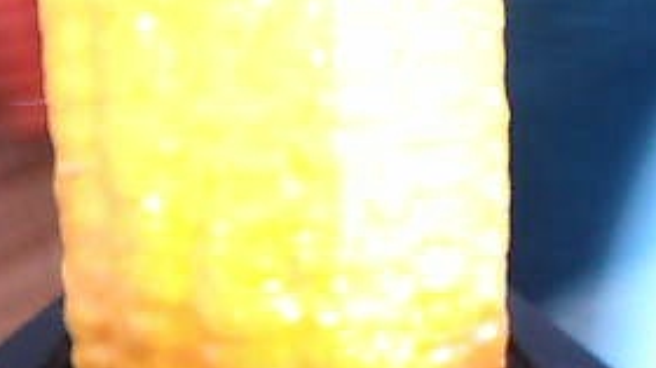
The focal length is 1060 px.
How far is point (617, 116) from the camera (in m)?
0.380
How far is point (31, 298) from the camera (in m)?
0.304
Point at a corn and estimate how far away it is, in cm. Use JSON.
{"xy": [272, 52], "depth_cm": 8.2}
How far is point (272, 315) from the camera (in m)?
0.082
